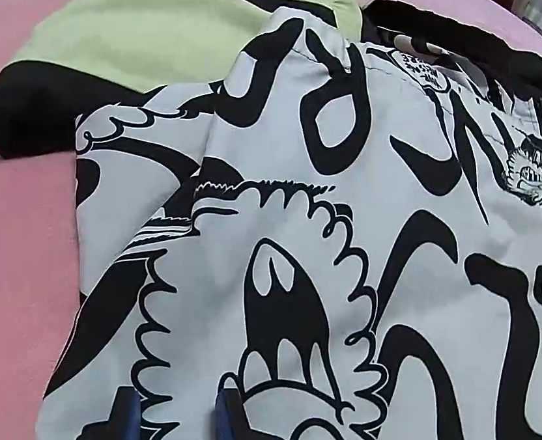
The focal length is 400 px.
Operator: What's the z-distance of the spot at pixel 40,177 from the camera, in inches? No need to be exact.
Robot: 7 inches
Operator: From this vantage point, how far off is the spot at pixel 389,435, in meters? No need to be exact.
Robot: 0.11 meters
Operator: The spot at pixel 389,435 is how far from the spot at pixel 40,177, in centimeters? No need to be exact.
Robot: 20 centimeters
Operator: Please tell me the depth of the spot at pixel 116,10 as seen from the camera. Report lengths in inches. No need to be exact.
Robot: 11 inches
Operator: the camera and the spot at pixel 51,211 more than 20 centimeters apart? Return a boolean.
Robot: false
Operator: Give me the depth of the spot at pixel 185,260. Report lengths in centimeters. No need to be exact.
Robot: 12 centimeters
